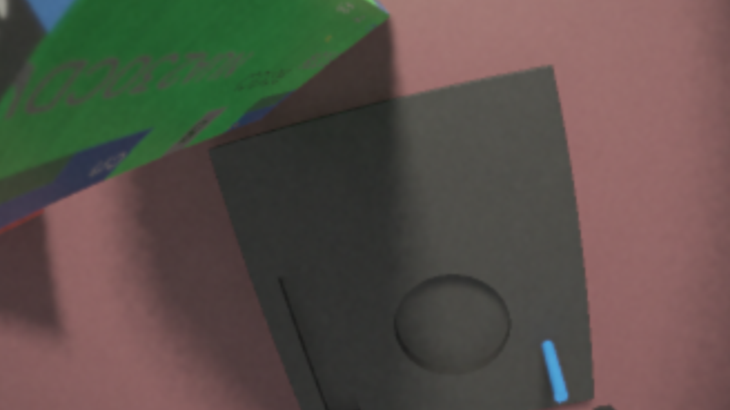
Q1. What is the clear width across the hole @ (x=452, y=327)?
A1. about 2.1 inches

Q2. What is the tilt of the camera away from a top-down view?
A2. about 19°

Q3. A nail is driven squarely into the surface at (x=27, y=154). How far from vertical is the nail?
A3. about 90°

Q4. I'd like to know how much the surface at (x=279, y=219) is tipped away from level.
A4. about 0°

